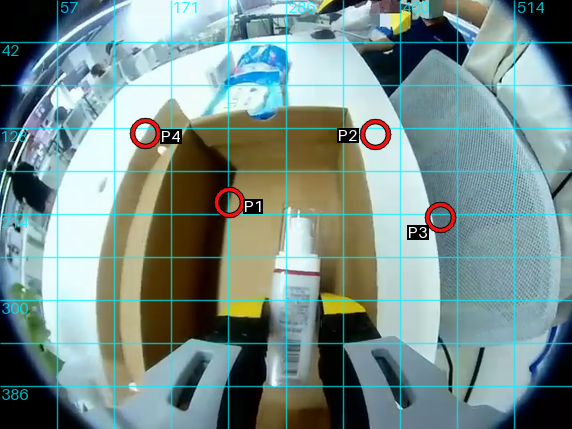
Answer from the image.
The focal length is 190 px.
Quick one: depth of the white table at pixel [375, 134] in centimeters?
25.1

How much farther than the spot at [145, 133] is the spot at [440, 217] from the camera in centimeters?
4.8

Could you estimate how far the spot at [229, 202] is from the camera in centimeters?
21.3

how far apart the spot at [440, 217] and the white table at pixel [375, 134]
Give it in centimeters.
15.8

